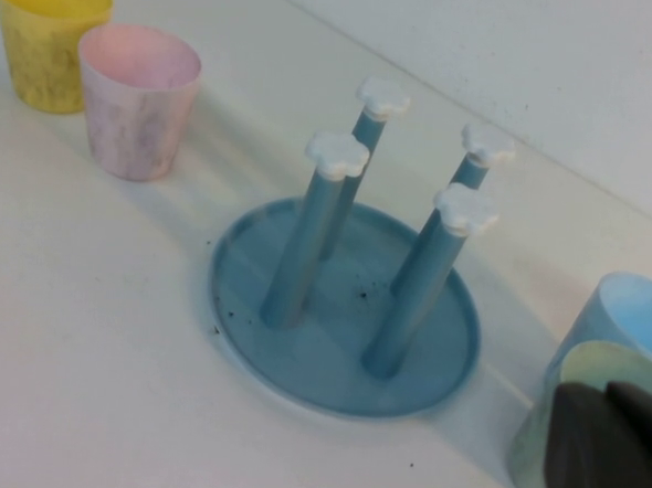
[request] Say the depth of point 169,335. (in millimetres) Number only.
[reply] 395
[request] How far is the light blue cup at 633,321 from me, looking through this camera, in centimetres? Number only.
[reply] 42.1
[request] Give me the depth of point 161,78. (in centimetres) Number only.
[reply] 47.7
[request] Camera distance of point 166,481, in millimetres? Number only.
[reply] 336
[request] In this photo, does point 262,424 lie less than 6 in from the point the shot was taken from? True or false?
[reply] False.
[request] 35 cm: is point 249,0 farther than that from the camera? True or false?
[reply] True.
